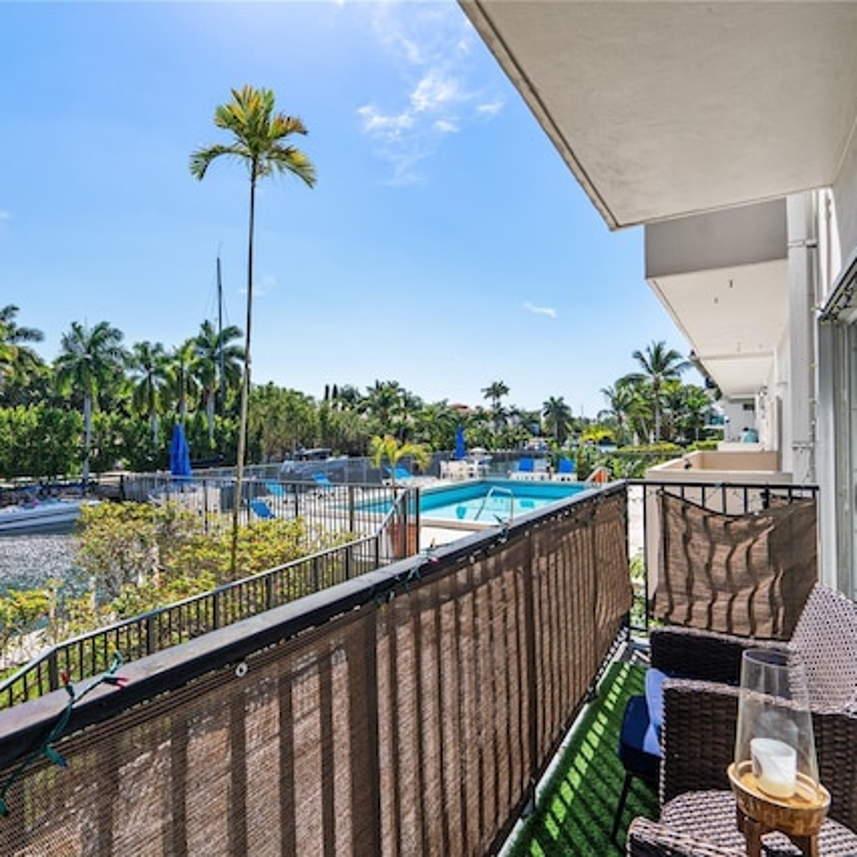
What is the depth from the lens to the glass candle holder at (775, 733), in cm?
125.7
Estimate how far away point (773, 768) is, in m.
1.230
